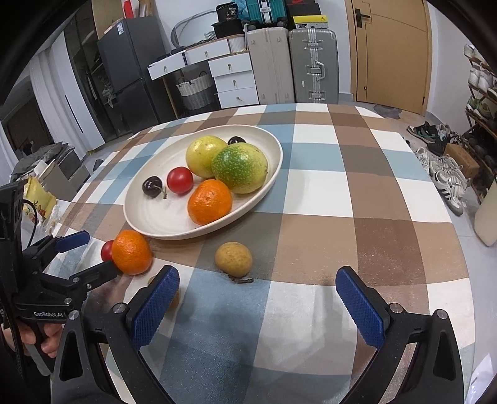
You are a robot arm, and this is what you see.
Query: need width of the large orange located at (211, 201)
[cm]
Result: 4.2
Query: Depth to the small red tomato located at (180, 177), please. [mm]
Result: 204
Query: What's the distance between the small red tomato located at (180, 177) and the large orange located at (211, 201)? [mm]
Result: 74
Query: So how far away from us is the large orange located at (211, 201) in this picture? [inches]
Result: 6.3
